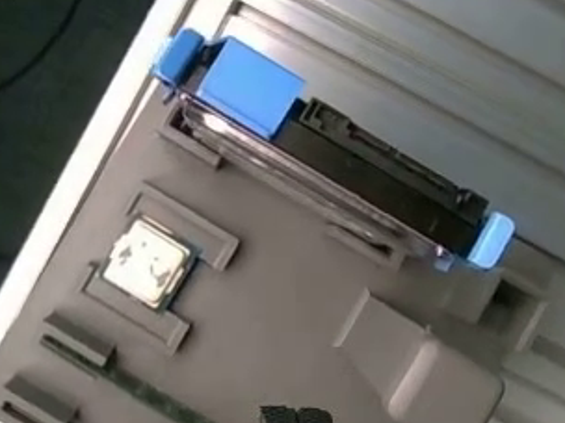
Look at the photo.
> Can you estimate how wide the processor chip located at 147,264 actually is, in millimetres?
~36 millimetres
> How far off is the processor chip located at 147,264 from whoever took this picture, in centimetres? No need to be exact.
~35 centimetres
